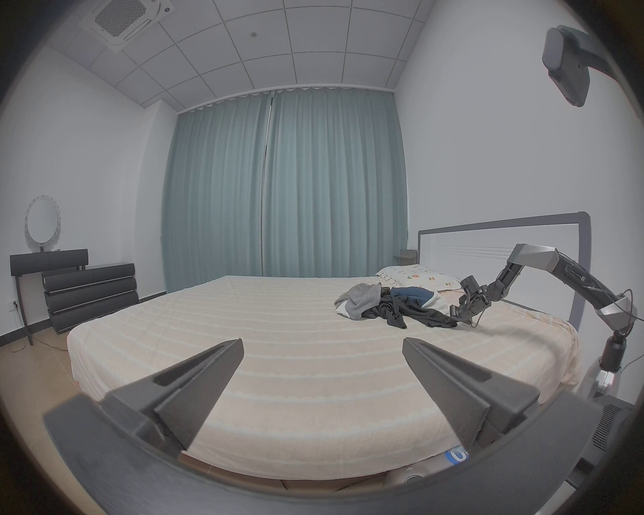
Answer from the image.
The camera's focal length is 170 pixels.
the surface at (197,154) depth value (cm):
185.8
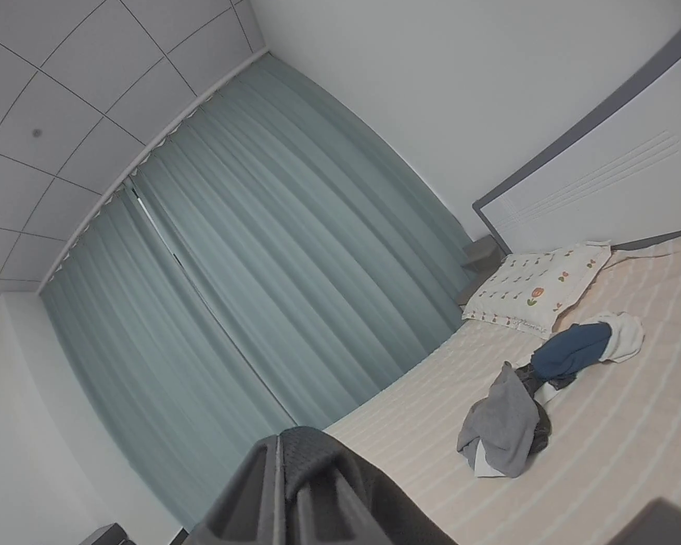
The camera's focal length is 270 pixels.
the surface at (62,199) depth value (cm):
140.1
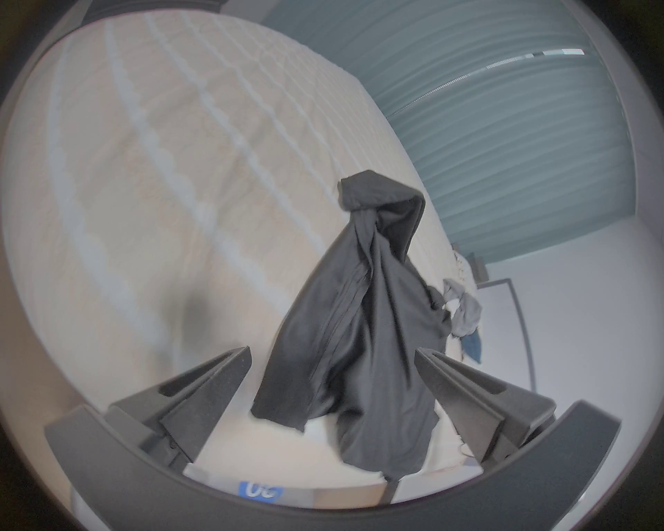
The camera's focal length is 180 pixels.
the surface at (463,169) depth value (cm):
111.7
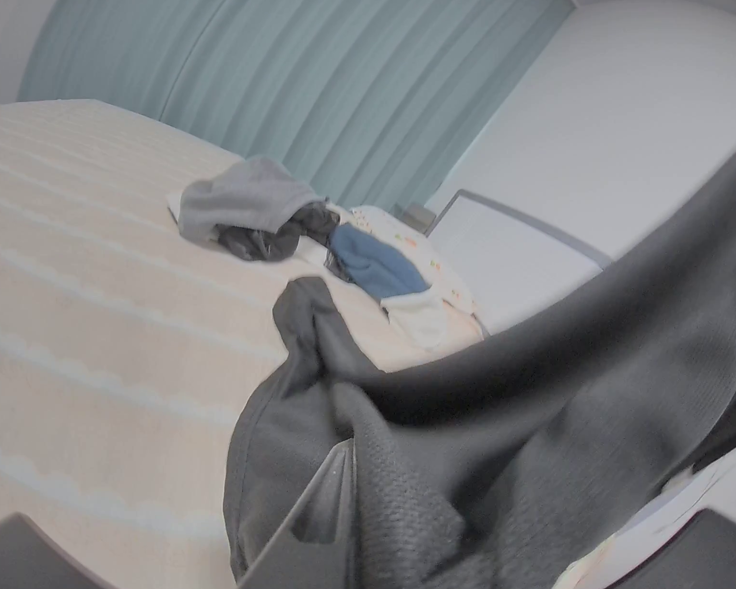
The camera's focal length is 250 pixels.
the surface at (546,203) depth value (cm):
81.6
